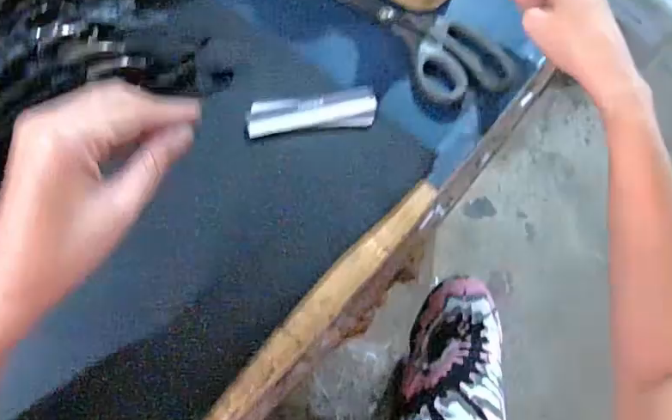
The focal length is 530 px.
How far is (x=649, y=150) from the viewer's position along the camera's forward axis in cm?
28.4

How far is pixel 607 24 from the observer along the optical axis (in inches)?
11.29

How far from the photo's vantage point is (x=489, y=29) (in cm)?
40.2

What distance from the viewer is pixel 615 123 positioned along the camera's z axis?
0.294 m

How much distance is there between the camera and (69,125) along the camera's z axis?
0.207 meters

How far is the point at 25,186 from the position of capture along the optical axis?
0.201m

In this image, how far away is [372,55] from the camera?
39.3 centimetres

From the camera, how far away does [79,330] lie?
30.2 centimetres
